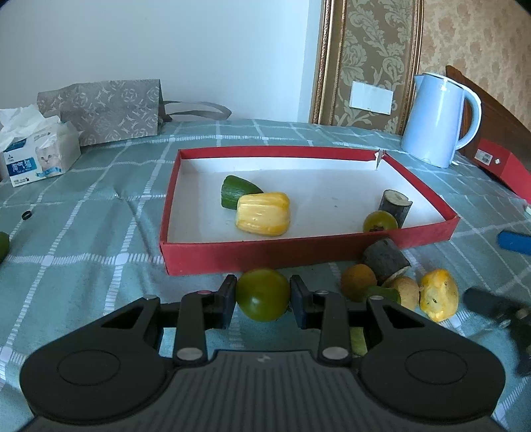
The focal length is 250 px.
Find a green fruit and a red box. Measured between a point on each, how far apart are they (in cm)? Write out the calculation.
Green fruit: pixel (262, 290), depth ~ 13.3 cm
Red box: pixel (190, 257), depth ~ 16.9 cm
Gap in the image plane ~ 5.2 cm
Depth gap = 16.9 - 13.3 = 3.6 cm
Straight-line distance = sqrt(gap in the image plane**2 + depth gap**2) = sqrt(5.2**2 + 3.6**2) = 6.3 cm
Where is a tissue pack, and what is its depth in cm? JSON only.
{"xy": [58, 155], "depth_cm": 28.5}
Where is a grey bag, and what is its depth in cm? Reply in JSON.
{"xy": [108, 111], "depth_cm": 38.6}
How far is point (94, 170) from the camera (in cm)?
32.1
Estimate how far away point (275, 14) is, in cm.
57.4
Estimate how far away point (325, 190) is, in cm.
31.1
